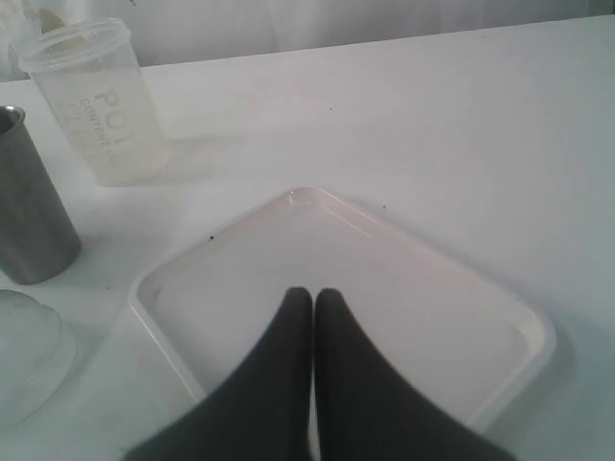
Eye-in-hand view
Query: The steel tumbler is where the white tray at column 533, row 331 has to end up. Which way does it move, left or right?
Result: left
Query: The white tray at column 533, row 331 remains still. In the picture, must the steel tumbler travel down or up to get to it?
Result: down
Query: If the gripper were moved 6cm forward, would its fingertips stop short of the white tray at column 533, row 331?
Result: Yes
